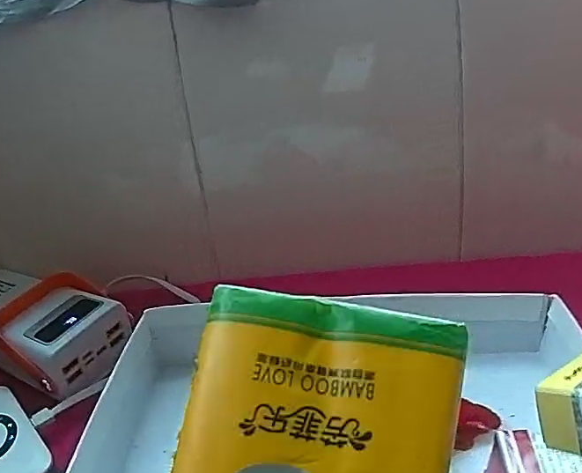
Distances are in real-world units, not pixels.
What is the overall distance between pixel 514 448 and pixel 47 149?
1.155ft

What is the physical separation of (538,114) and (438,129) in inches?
3.20

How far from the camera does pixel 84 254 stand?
401 mm

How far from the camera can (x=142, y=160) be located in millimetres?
376

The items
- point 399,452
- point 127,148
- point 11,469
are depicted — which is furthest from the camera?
point 127,148

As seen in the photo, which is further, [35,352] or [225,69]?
[225,69]

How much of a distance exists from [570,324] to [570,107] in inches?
7.70

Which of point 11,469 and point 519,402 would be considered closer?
point 11,469

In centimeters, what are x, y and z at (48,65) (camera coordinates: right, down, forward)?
(-16.5, -12.7, 34.1)

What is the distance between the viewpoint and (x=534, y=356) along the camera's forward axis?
297mm

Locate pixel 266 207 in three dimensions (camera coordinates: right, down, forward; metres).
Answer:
(-0.018, -0.021, 0.396)

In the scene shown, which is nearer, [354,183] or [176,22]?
[176,22]

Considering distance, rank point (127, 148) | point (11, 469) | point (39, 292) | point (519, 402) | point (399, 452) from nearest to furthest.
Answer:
point (399, 452) → point (11, 469) → point (519, 402) → point (39, 292) → point (127, 148)

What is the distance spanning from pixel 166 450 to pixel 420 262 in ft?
0.82

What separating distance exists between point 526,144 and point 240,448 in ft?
1.22

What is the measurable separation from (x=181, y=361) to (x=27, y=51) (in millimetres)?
242

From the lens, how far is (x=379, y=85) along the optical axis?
366 mm

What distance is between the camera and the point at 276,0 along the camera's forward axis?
0.34 metres

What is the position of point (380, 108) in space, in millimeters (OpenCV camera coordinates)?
(62, -91, 372)

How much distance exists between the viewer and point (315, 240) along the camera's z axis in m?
0.41

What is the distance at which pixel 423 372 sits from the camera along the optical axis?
0.09 m

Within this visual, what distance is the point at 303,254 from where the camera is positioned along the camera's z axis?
0.41m

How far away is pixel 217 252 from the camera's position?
0.41 m
